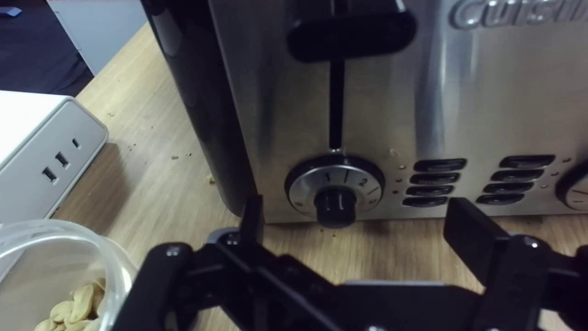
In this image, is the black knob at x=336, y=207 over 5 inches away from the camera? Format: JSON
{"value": true}
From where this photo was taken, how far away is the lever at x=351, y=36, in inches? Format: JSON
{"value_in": 4.2}
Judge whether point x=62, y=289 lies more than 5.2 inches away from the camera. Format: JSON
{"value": true}
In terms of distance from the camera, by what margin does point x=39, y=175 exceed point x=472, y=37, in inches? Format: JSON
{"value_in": 4.3}
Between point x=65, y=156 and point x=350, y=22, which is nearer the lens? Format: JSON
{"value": "point x=350, y=22"}
